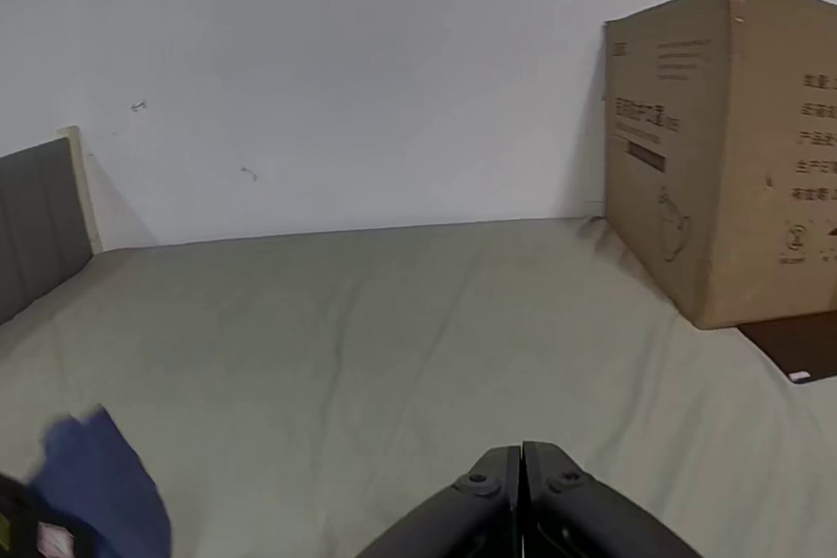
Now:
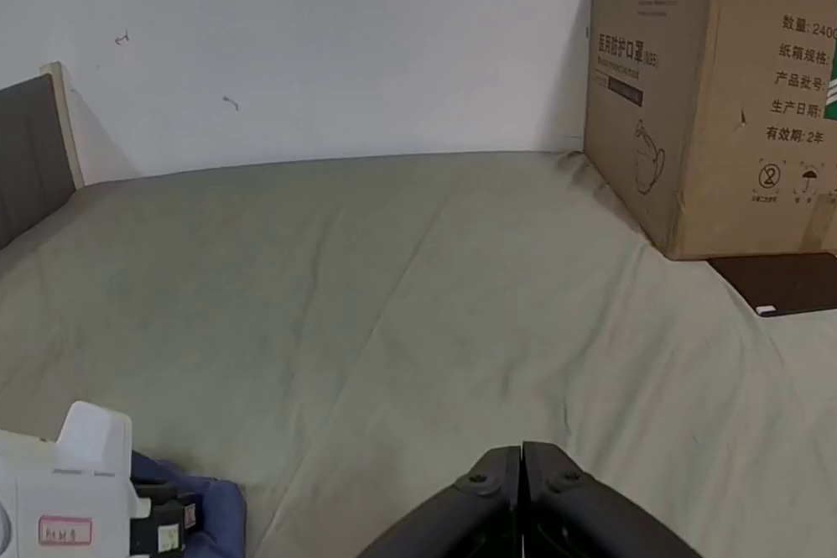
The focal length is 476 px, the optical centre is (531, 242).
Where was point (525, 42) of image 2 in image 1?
[542, 108]
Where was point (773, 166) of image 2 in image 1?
[800, 227]
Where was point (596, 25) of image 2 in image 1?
[613, 88]
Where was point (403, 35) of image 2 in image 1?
[421, 104]
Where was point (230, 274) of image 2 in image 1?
[252, 352]
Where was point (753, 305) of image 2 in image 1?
[787, 373]
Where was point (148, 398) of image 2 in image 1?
[171, 482]
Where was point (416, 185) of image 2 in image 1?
[438, 258]
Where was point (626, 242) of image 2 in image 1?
[655, 313]
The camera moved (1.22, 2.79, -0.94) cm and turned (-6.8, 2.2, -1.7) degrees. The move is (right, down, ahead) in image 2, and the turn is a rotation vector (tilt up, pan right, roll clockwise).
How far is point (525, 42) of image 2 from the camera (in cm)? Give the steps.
Match in image 1: (542, 108)
Lens distortion: too large to triangulate
Depth by eye ≈ 110.3 cm
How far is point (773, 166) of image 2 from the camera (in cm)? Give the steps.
Match in image 1: (800, 227)
Lens distortion: too large to triangulate
Depth by eye ≈ 66.0 cm
